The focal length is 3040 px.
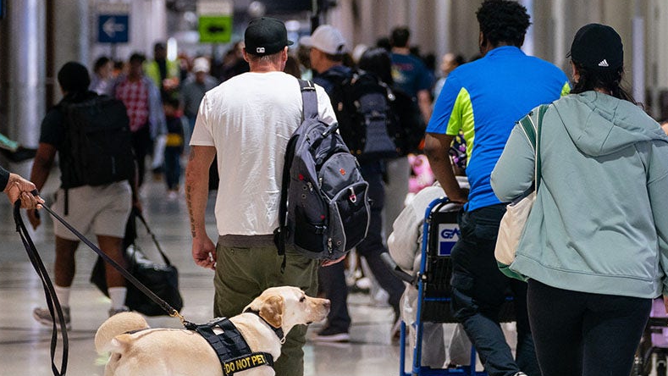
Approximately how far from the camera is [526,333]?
40.9 feet

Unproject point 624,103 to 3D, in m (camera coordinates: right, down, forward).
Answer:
(0.90, -0.26, 9.48)

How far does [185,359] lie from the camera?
10.3 metres

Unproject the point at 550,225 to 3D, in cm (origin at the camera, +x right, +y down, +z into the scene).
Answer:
(66, 12, 930)

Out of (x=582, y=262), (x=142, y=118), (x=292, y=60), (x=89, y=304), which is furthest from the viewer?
(x=142, y=118)

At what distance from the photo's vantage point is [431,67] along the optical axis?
1784 inches

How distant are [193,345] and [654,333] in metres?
5.28

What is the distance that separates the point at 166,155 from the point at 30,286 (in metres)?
18.7

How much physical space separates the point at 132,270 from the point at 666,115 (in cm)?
1478

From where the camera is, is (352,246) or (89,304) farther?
(89,304)

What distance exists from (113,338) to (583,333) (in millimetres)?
1767

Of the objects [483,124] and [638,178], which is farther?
[483,124]

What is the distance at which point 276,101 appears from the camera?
1138cm

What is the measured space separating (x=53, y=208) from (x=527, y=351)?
875 cm

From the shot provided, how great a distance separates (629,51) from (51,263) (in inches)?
593

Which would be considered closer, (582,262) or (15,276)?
(582,262)

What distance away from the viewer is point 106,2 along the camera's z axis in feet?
184

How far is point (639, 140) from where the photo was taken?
363 inches

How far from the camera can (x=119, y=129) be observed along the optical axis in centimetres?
1864

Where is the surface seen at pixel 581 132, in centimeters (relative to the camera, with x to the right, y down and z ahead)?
(75, -17, 928)

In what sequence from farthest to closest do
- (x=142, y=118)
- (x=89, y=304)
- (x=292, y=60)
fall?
(x=142, y=118)
(x=89, y=304)
(x=292, y=60)

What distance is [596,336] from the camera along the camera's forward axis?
9201 mm

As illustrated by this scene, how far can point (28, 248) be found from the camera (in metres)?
10.5
